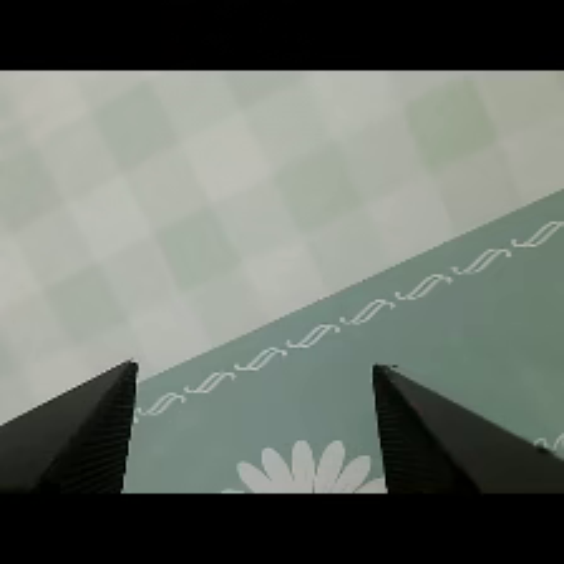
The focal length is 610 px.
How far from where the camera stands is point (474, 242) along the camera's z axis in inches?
13.36

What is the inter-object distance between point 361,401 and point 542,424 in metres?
0.107

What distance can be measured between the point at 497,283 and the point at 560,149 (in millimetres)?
78

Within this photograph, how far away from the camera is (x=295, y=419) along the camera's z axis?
0.371 meters

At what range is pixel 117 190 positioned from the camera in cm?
35.2

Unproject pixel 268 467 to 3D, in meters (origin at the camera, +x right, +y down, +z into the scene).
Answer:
(0.003, 0.110, 0.379)

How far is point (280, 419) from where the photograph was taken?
14.66 inches

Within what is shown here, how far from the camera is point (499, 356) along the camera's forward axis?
35.1 cm

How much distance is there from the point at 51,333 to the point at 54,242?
0.187 feet

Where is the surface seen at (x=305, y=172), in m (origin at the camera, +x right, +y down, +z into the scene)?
(0.024, -0.067, 0.340)

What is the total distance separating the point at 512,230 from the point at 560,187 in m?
0.033

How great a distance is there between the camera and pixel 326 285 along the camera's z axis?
0.353 metres

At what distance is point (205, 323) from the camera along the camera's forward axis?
0.364m

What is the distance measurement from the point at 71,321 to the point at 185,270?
0.259 ft

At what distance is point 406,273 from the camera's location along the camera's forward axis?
347 millimetres

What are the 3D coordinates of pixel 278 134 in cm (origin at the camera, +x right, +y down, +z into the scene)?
(0.9, -8.8, 33.7)

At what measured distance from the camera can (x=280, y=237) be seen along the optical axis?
349 mm

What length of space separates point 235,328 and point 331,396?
0.071m
